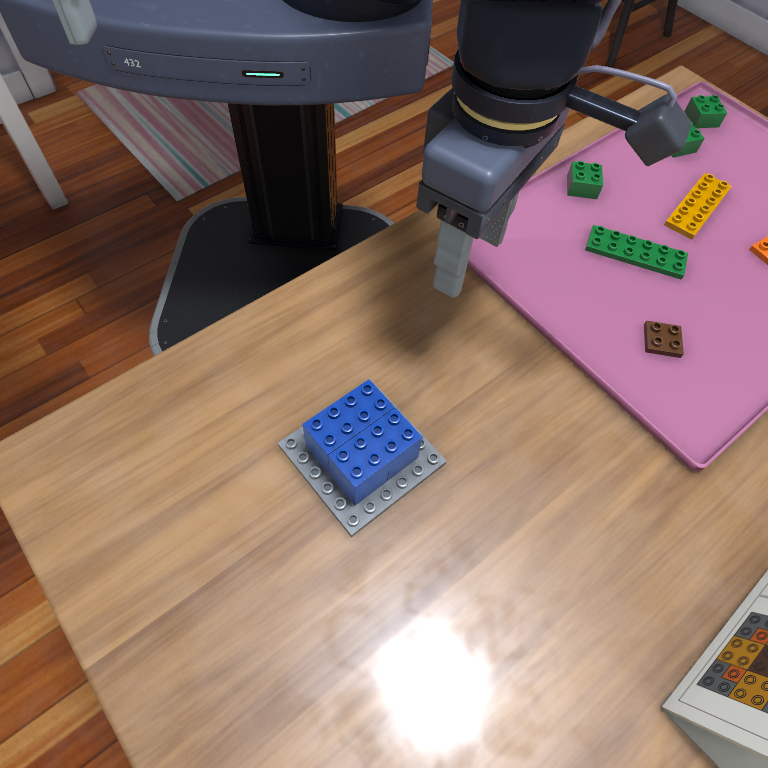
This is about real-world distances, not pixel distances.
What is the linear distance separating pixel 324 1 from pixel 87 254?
1.175m

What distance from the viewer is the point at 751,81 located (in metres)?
2.059

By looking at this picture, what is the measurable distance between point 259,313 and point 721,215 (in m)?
0.488

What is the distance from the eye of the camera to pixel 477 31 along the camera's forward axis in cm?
30.9

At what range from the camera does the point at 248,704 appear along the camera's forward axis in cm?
40.0

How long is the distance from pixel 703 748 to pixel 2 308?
1.603m

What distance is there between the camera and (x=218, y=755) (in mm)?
385

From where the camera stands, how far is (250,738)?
0.390 meters

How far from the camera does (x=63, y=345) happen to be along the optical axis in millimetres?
1421

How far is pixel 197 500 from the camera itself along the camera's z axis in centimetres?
46.9

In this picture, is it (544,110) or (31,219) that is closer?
(544,110)

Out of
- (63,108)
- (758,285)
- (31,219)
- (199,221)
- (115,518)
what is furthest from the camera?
(63,108)

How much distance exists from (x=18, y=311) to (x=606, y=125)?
1.362 meters

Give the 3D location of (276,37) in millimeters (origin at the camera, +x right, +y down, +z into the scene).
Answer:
(-108, -347, 615)

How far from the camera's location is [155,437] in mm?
494

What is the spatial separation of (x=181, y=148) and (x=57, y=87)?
1.660 feet

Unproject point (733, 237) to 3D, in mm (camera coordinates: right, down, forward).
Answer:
(357, -150, 628)

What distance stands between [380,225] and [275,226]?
0.735 feet

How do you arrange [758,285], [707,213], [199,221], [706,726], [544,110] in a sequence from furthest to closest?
[199,221], [707,213], [758,285], [706,726], [544,110]

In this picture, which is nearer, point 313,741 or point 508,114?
point 508,114

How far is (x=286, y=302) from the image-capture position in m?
0.569

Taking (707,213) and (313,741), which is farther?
(707,213)

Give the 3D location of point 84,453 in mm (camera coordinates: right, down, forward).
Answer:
(-236, 55, 485)
